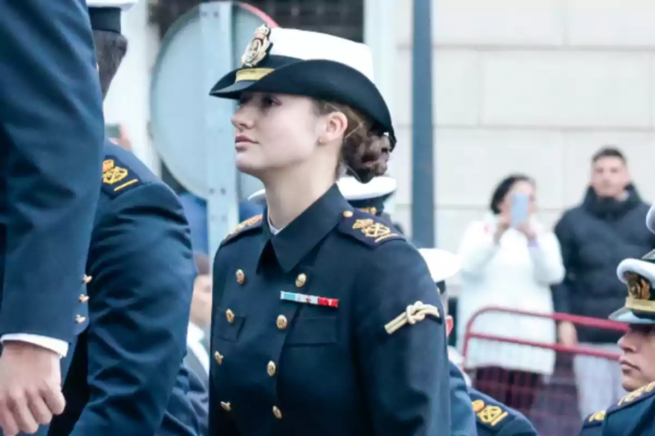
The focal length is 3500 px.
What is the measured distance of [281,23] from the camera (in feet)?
73.6

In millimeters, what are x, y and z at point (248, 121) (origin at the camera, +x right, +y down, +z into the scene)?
(-159, -194, 7031)

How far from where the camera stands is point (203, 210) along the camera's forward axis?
14547 mm

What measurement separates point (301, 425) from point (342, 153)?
28.2 inches

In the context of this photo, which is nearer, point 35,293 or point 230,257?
point 35,293

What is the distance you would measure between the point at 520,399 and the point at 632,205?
129 centimetres

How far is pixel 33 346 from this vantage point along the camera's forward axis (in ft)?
17.3

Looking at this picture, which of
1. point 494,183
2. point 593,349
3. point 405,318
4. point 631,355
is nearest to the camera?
point 405,318

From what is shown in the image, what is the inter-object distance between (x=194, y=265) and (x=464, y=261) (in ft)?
29.4

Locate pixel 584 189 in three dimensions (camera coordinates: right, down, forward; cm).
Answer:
(159, -17, 2167)

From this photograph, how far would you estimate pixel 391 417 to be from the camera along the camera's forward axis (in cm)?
666

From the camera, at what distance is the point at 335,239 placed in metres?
7.10

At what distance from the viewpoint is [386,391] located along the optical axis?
668 centimetres

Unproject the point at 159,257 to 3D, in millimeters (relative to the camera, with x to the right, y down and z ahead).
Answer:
(-363, 86, 7578)

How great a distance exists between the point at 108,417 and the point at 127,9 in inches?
39.2

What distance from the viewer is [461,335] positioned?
55.9 feet

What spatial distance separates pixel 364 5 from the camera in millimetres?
22203

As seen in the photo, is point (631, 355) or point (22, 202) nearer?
point (22, 202)

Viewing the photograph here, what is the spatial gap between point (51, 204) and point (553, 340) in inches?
443

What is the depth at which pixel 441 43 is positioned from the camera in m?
21.8

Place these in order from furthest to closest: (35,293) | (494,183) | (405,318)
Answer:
(494,183), (405,318), (35,293)

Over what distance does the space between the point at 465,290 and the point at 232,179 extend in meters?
6.40

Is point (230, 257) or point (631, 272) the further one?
point (631, 272)
